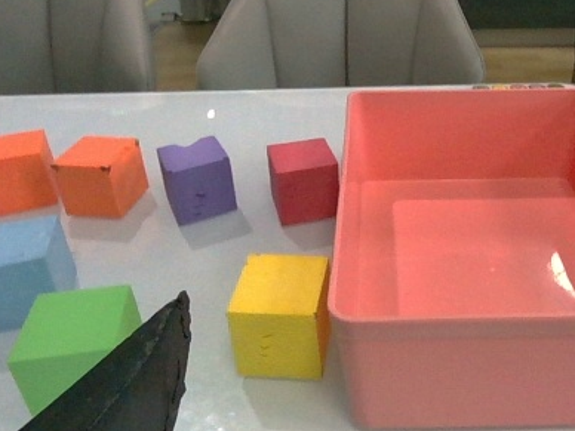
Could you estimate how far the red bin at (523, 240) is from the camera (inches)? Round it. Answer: 21 inches
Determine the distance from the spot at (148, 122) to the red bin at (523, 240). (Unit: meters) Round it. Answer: 0.52 meters
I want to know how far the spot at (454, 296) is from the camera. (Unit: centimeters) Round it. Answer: 47 centimeters
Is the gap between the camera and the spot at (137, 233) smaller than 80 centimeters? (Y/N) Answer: Y
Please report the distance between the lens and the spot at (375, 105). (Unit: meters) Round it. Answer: 0.58 meters
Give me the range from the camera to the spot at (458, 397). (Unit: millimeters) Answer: 349 millimeters
